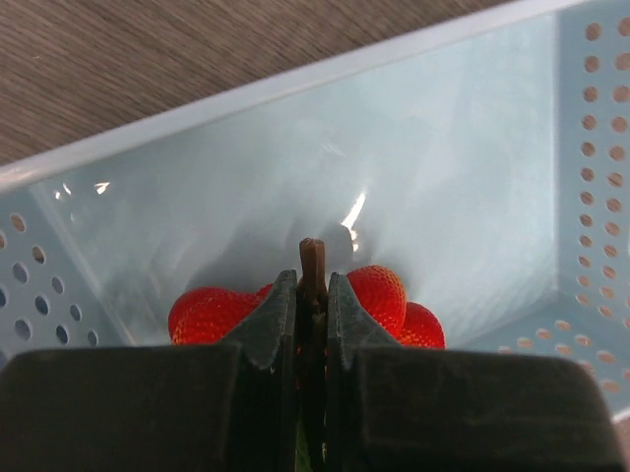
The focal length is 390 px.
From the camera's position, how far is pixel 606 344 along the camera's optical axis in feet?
0.763

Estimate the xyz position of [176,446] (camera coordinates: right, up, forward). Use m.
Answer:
(-0.011, -0.016, 0.029)

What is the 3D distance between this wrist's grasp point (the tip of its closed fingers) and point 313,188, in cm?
6.2

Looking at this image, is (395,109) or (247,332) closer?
(247,332)

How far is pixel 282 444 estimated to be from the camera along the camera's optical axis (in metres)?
0.069

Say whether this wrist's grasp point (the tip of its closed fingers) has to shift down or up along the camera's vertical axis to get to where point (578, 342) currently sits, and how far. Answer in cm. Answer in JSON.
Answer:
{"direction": "down", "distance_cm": 4.9}

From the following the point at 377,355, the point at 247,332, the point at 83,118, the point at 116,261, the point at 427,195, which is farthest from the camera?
the point at 427,195

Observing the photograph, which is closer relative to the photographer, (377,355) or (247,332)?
(377,355)

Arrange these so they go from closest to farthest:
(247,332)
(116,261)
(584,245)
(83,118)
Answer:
(247,332)
(83,118)
(116,261)
(584,245)

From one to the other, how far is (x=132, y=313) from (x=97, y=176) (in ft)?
0.232

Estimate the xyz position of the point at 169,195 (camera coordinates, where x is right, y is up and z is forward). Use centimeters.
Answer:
(-6.8, 2.0, 17.9)

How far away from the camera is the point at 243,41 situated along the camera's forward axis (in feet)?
0.545

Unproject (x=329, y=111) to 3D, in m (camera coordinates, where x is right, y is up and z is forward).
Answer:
(0.007, 0.060, 0.183)

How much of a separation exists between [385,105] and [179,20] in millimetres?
99

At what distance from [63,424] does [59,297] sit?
0.516 feet

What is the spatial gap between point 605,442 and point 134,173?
7.13 inches

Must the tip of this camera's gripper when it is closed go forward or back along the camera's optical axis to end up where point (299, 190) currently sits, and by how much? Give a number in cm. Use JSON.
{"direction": "forward", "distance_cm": 4.5}

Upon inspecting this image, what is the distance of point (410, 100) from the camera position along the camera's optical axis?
0.630ft

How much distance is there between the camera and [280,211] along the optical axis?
19.6cm

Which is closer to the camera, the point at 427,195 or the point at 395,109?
the point at 395,109

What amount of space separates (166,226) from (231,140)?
5.2cm

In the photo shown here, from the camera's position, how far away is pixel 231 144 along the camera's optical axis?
0.582ft

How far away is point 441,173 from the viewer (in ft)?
0.694

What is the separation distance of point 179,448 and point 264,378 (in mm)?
16

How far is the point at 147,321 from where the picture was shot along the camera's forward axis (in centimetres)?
19.9

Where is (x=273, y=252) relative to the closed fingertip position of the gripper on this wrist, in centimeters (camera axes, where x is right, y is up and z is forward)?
(-2.0, 0.9, 5.4)

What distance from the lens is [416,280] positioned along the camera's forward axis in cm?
23.4
